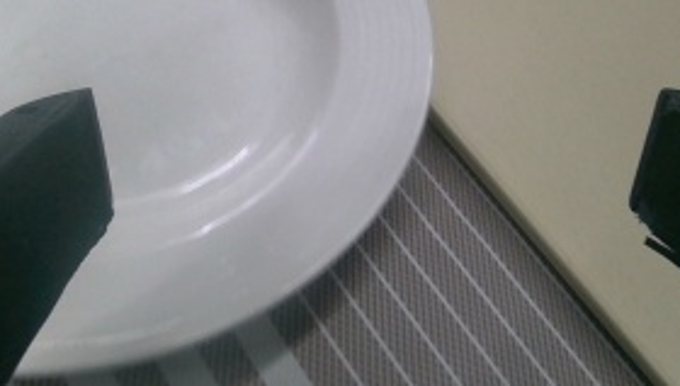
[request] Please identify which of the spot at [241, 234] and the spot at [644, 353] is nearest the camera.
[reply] the spot at [241, 234]
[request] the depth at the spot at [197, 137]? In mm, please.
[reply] 179 millimetres
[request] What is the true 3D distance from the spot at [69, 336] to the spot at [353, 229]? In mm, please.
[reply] 75 millimetres
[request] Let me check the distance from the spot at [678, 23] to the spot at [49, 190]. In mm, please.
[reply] 268 millimetres
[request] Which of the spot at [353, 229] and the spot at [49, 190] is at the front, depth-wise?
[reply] the spot at [49, 190]
